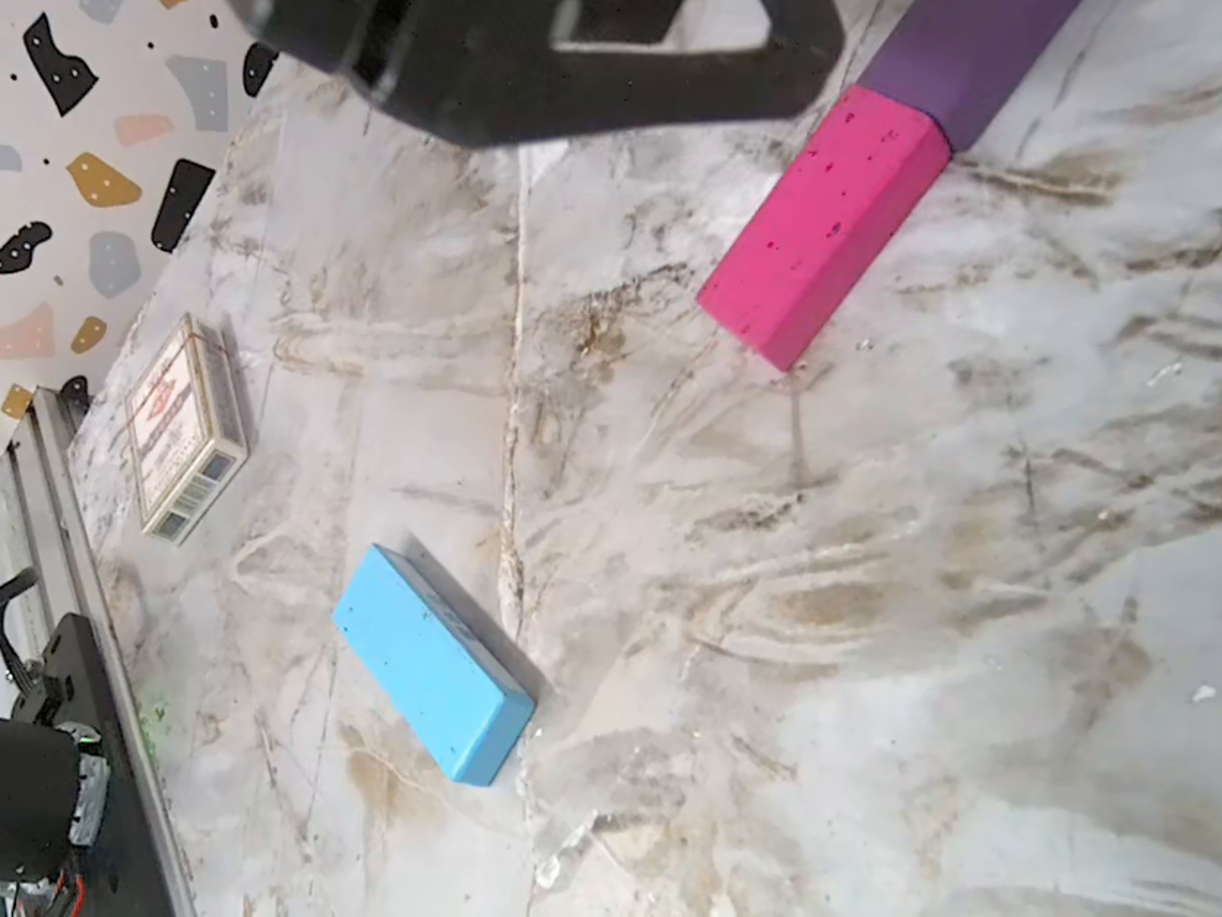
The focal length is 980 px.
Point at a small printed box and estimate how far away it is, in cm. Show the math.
Location: (186, 429)
Endpoints: (177, 331), (198, 521)
Apparent span = √((198 − 177)² + (521 − 331)²) = 191 px
Physical span ≈ 9.0 cm
Distance = focal length × physical span ÷ apparent span = 980 × 9.0 ÷ 191 = 46.2 cm
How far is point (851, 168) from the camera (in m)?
0.236
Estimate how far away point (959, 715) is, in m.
0.200
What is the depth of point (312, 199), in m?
0.448
